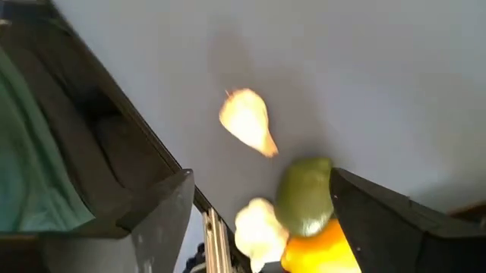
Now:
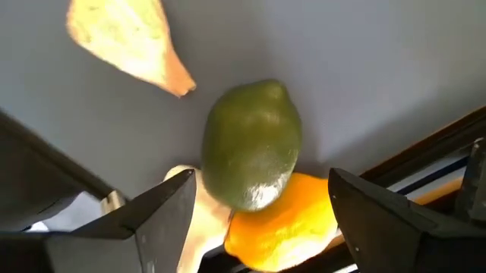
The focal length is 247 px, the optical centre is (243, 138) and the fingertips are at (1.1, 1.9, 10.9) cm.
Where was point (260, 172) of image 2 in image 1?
[310, 211]
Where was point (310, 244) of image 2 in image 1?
[341, 269]
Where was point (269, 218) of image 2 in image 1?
[314, 243]
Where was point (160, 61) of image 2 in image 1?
[262, 138]
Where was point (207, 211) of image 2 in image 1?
[274, 232]
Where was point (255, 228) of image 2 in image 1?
[304, 249]
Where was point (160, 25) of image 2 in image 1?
[264, 120]
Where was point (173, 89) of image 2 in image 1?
[265, 154]
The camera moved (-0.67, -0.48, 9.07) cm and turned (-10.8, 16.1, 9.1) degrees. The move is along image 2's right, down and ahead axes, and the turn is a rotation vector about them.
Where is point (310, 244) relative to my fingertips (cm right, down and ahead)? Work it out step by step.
Match in image 1: (341, 269)
Lens distortion: small
Without the rotation = (341, 269) rotated by (10.8, -16.1, -9.1) degrees = (276, 198)
Shift in y = 198 - 244 = -46 px
Pixels from centre = 198 - 138 = 60 px
Depth = (focal length · move down - pixels from centre · move ahead) / shift = (247 · (-0.48) - 60 · 9.07) / (-46) = (-118.56 - 544.2) / (-46) = -662.76 / (-46) = 14.4 cm
Right of the camera = (x - centre x) · depth / focal length = (310 - 243) · 14.4 / 247 = 3.9 cm
Down from the camera = (y - centre y) · depth / focal length = (244 - 138) · 14.4 / 247 = 6.2 cm
From the fingertips = (right, down, depth) - fingertips = (3.9, 6.2, 14.4) - (1.1, 1.9, 10.9) = (2.8, 4.3, 3.5) cm
Between the fingers? no
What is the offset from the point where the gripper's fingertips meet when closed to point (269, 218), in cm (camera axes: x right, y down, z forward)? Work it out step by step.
Match in image 1: (314, 243)
Lens distortion: small
Without the rotation = (314, 243) rotated by (10.8, -16.1, -9.1) degrees = (252, 182)
Shift in y = 182 - 218 = -36 px
Pixels from centre = 182 - 138 = 44 px
Depth = (focal length · move down - pixels from centre · move ahead) / shift = (247 · (-0.48) - 44 · 9.07) / (-36) = (-118.56 - 399.08) / (-36) = -517.64 / (-36) = 14.4 cm
Right of the camera = (x - centre x) · depth / focal length = (269 - 243) · 14.4 / 247 = 1.5 cm
Down from the camera = (y - centre y) · depth / focal length = (218 - 138) · 14.4 / 247 = 4.7 cm
From the fingertips = (right, down, depth) - fingertips = (1.5, 4.7, 14.4) - (1.1, 1.9, 10.9) = (0.4, 2.8, 3.5) cm
Between the fingers? no
